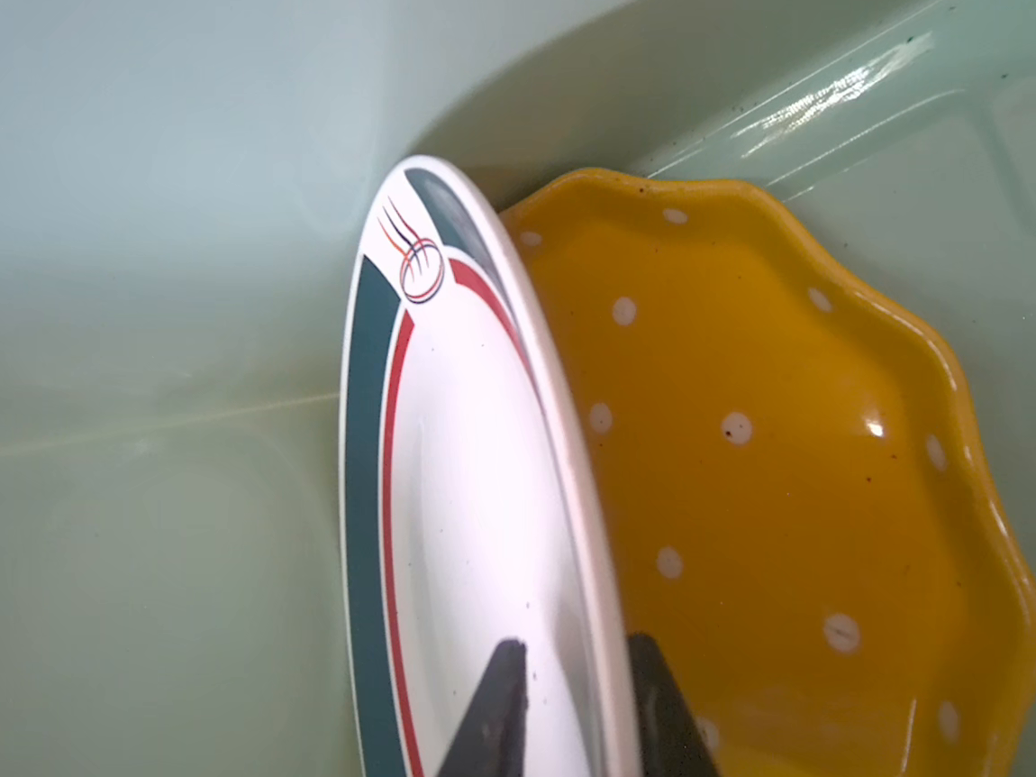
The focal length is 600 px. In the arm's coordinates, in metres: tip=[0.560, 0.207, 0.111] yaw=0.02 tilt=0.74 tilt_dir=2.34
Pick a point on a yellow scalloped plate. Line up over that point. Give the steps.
Yellow scalloped plate: pixel (822, 576)
Spot straight below the gripper: (712, 545)
Offset right in the picture ~ 0.026 m
Offset up in the picture ~ -0.004 m
Picture right, in the arm's axes = (cos(yaw), sin(yaw)) = (cos(0.02), sin(0.02)) = (1.000, 0.020)
Picture up, in the arm's axes = (-sin(yaw), cos(yaw)) = (-0.020, 1.000)
Move = offset right * picture right + offset up * picture up = 0.026 * (1.000, 0.020) + (-0.004) * (-0.020, 1.000) = (0.026, -0.003) m
Target = tip + move = (0.560, 0.207) + (0.026, -0.003) = (0.586, 0.204) m
Length of the move = sqrt(0.026**2 + (-0.003)**2) = 0.026 m
Lined up already (within 0.02 m)? 0.026 >= 0.02, so no
